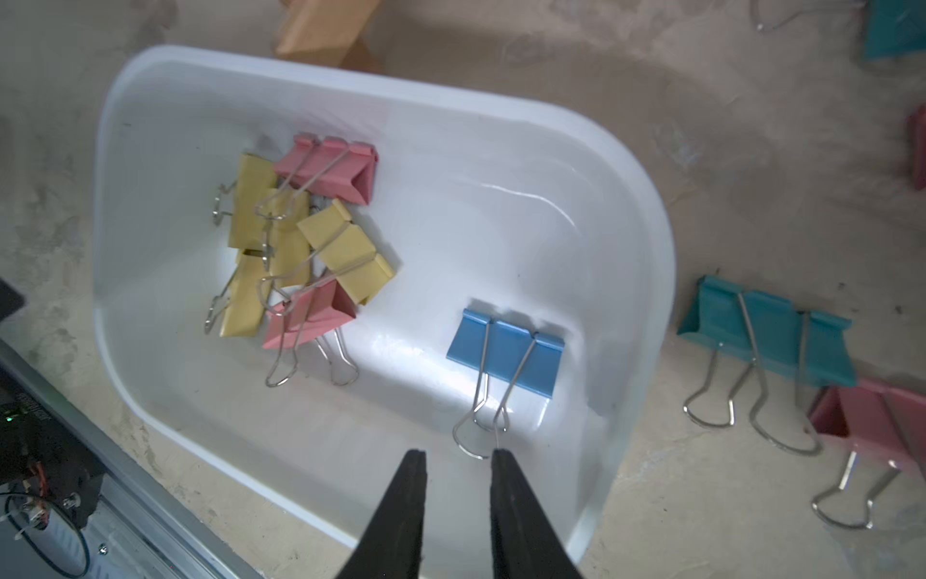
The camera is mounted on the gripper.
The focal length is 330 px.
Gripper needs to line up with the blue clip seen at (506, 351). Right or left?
right

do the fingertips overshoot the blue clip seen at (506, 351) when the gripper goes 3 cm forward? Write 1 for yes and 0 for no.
0

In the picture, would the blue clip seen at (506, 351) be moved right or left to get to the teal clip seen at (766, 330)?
right

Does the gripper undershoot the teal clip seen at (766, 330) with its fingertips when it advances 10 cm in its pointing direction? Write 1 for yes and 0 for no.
0

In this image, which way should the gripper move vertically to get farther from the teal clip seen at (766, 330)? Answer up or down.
down

